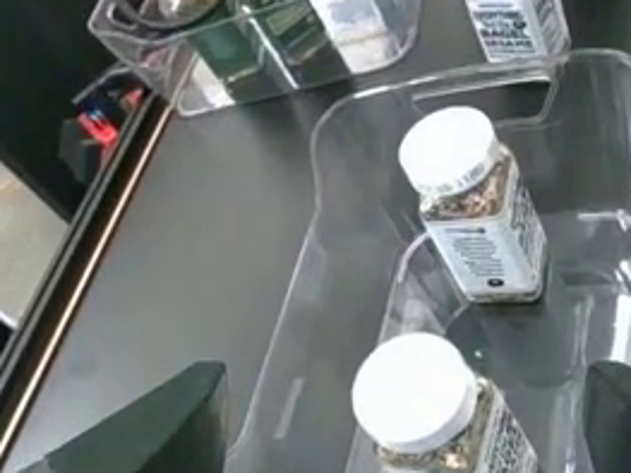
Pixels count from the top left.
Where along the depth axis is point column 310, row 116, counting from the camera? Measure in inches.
Roughly 24 in from the viewpoint.
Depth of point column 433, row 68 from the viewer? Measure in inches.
The depth is 23 in.
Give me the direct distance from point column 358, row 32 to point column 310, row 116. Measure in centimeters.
Roughly 7 cm.
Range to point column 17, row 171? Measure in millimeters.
Depth: 1881 mm.
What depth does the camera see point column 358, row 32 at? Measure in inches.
The depth is 23 in.
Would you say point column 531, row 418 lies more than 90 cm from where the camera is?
No.
